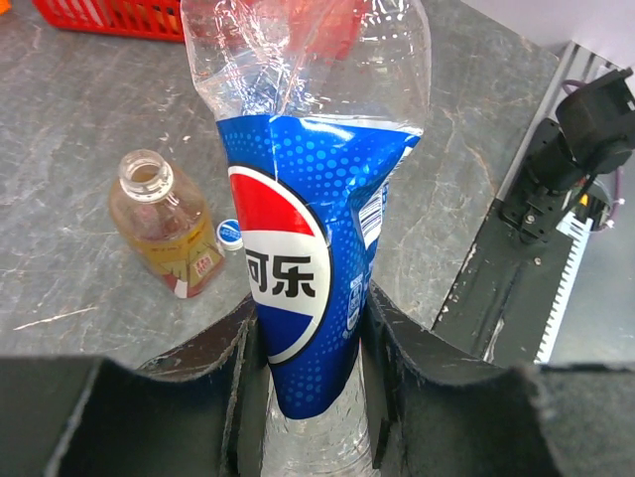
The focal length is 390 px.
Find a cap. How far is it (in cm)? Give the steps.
Position in the image: (228, 233)
Endpoints: (226, 220), (232, 250)
Size in pixels = sqrt((232 - 226)**2 + (250 - 220)**2) = 31 px
Physical size ~ 3.2 cm
Depth = focal length * physical size / size in pixels = 390 * 3.2 / 31 = 40.3 cm
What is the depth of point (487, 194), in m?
0.501
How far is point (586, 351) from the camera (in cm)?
43.5
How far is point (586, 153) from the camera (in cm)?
42.2
